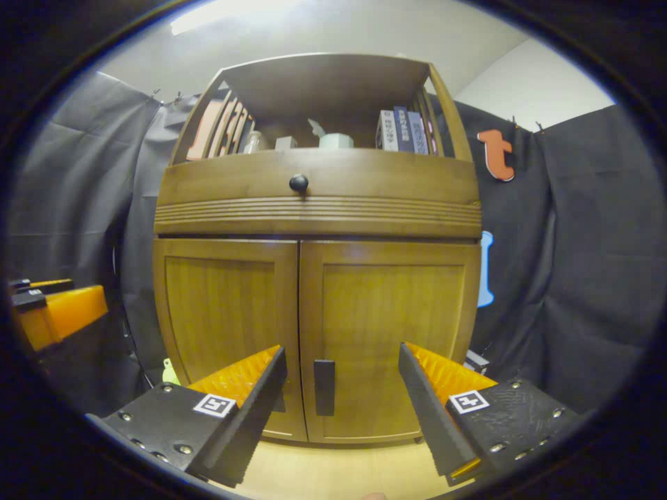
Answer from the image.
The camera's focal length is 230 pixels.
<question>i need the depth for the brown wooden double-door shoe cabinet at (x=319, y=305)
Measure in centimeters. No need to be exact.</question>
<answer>Roughly 28 centimeters</answer>
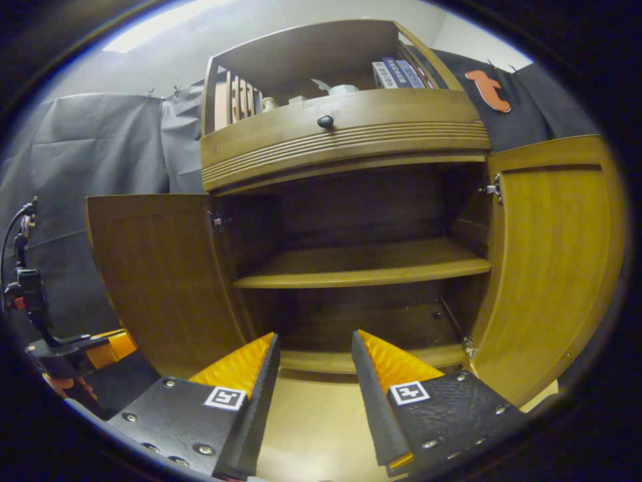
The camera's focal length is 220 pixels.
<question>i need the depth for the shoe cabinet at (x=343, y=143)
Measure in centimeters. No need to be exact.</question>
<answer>Roughly 32 centimeters</answer>
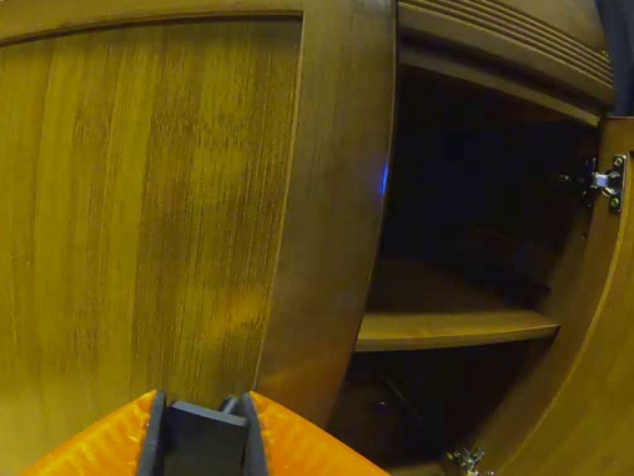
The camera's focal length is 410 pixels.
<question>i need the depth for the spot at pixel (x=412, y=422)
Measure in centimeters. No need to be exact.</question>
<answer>Roughly 55 centimeters</answer>
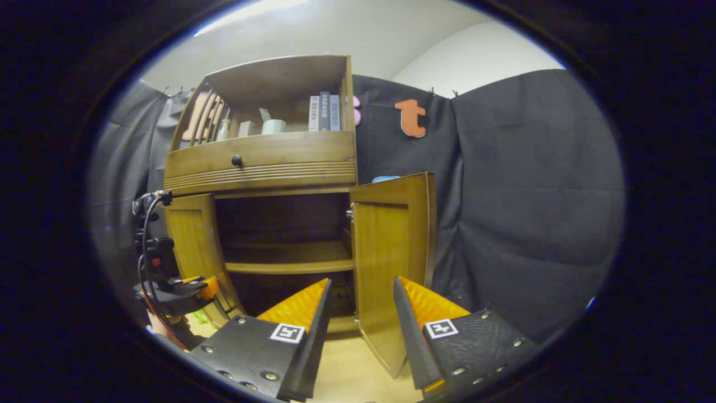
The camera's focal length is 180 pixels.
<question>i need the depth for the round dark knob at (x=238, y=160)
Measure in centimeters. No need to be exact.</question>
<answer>Roughly 34 centimeters</answer>
